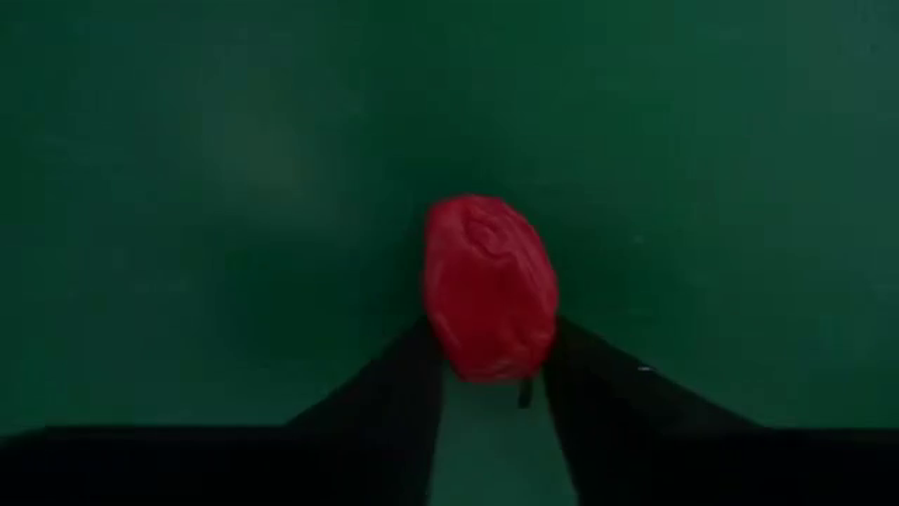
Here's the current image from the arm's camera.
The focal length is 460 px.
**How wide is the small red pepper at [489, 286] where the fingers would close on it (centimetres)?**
~2.7 centimetres

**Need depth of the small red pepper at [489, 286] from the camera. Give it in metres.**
~0.092 metres

